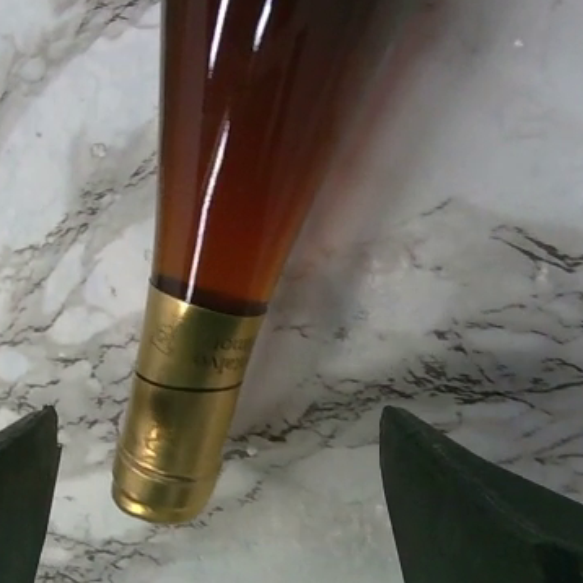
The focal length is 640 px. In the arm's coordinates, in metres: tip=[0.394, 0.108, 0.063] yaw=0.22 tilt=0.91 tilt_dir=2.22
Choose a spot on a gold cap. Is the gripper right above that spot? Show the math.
Gold cap: pixel (194, 350)
Where the gripper would land: (296, 398)
Error right in the picture ≈ -0.004 m
Error up in the picture ≈ 0.017 m
Picture right, in the arm's axes = (cos(yaw), sin(yaw)) = (cos(0.22), sin(0.22)) = (0.976, 0.218)
Picture up, in the arm's axes = (-sin(yaw), cos(yaw)) = (-0.218, 0.976)
Move = error right × picture right + error up × picture up = -0.004 × (0.976, 0.218) + 0.017 × (-0.218, 0.976) = (-0.008, 0.016) m
Goal = tip + move = (0.394, 0.108) + (-0.008, 0.016) = (0.386, 0.124) m
Distance to move = √((-0.008)² + 0.016²) = 0.018 m
Lined up (within 0.02 m)? 0.018 < 0.02, so yes
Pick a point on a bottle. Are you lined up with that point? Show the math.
Bottle: pixel (277, 33)
Where the gripper would land: (296, 398)
Error right in the picture ≈ 0.023 m (measured parallel to the ground, though from here the point appears left of the landing spot)
Error up in the picture ≈ 0.081 m
Picture right, in the arm's axes = (cos(yaw), sin(yaw)) = (cos(0.22), sin(0.22)) = (0.976, 0.218)
Picture up, in the arm's axes = (-sin(yaw), cos(yaw)) = (-0.218, 0.976)
Move = error right × picture right + error up × picture up = 0.023 × (0.976, 0.218) + 0.081 × (-0.218, 0.976) = (0.005, 0.084) m
Goal = tip + move = (0.394, 0.108) + (0.005, 0.084) = (0.399, 0.192) m
Distance to move = √(0.005² + 0.084²) = 0.084 m
Lined up (within 0.02 m)? 0.084 ≥ 0.02, so no
